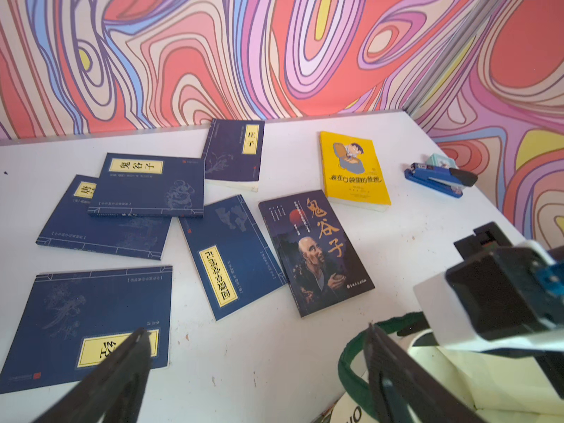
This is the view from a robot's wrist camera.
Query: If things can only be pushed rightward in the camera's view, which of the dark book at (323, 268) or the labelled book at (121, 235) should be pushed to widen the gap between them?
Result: the dark book
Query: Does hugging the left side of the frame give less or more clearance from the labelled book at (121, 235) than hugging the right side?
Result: less
